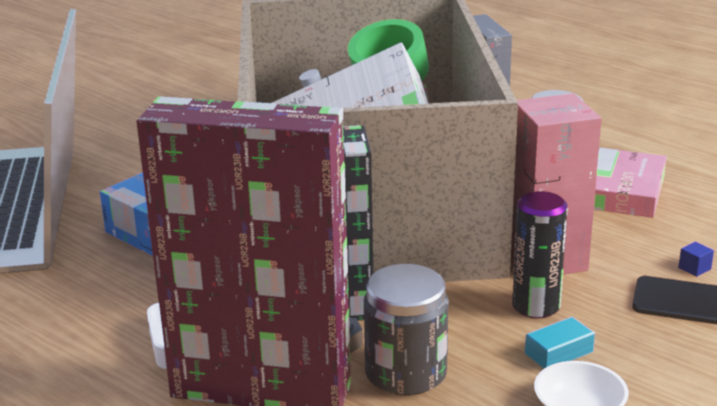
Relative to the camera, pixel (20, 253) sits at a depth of 137 cm.
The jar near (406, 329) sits 108 cm from the camera.
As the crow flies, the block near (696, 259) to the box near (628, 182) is 19 cm.
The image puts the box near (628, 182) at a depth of 146 cm.
